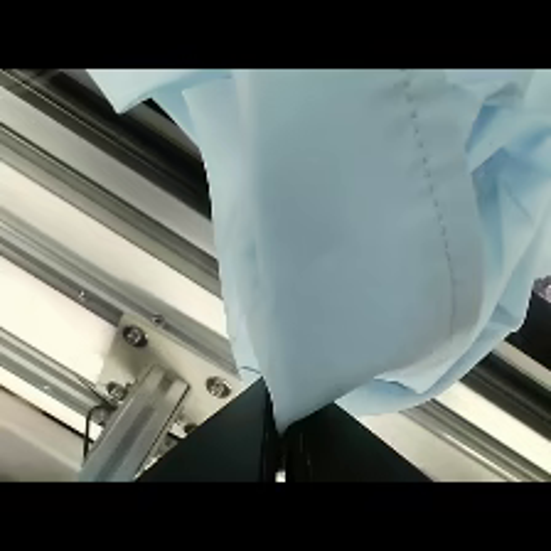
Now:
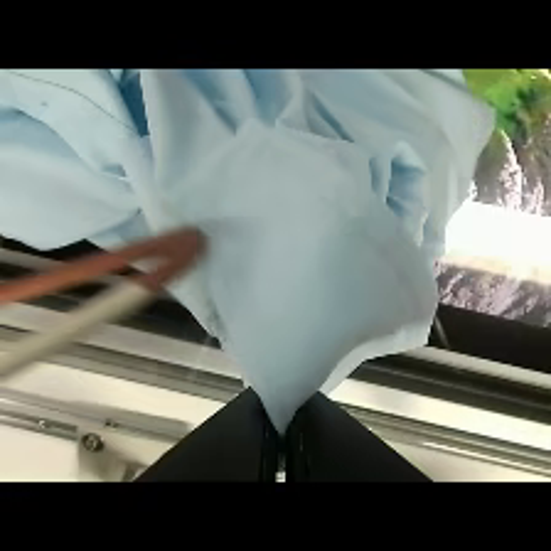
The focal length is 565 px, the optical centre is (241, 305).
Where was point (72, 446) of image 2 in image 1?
[110, 330]
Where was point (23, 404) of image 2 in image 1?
[69, 267]
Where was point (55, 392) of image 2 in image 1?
[110, 266]
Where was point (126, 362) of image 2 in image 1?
[205, 265]
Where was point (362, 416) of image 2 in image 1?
[446, 416]
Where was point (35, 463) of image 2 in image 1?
[62, 330]
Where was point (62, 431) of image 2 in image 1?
[104, 312]
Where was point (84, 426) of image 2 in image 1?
[131, 316]
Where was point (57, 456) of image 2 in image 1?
[89, 332]
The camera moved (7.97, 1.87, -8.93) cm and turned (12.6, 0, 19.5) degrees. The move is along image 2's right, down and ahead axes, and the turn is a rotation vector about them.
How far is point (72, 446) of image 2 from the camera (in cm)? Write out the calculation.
In image 1: (110, 330)
Lens distortion: small
Corrected for the turn = (110, 330) rotated by (-12.6, 0, -19.5) degrees = (142, 500)
Parallax in x = 142 - 72 = 70 px
Pixels from centre = 142 - 241 = -99 px
Depth = (focal length * move right - pixels from centre * move ahead) / parallax = (565 * 7.97 - (-99) * (-8.93)) / 70 = (4503.05 - 884.07) / 70 = 3618.98 / 70 = 51.7 cm
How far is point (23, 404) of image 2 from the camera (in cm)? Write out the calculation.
In image 1: (69, 267)
Lens distortion: small
Corrected for the turn = (69, 267) rotated by (-12.6, 0, -19.5) degrees = (84, 451)
Parallax in x = 84 - 23 = 61 px
Pixels from centre = 84 - 241 = -157 px
Depth = (focal length * move right - pixels from centre * move ahead) / parallax = (565 * 7.97 - (-157) * (-8.93)) / 61 = (4503.05 - 1402.01) / 61 = 3101.04 / 61 = 50.8 cm
